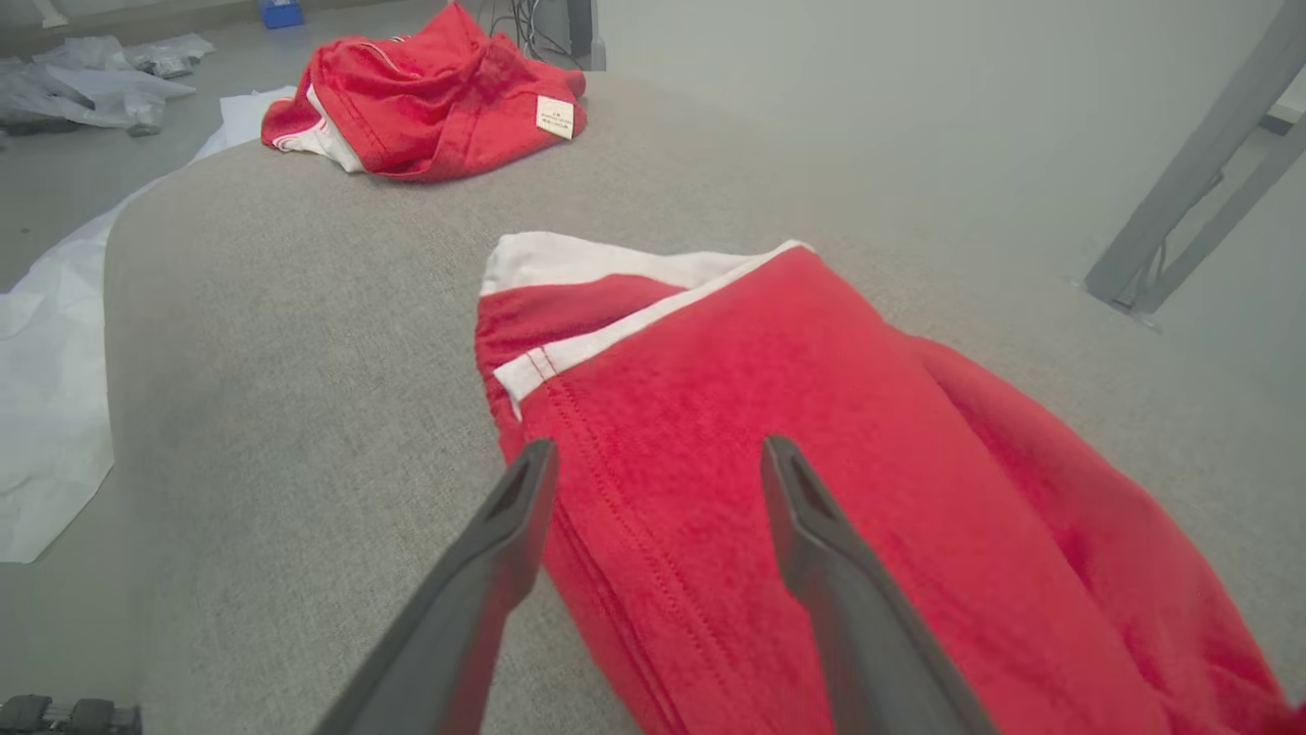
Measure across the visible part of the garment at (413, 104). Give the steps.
Real span ≈ 21.0 cm
Endpoints: (276, 148), (543, 63)
Apparent span = √((543 - 276)² + (148 - 63)²) = 280 px
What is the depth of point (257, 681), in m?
0.154
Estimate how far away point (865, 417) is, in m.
0.156
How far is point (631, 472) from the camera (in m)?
0.148
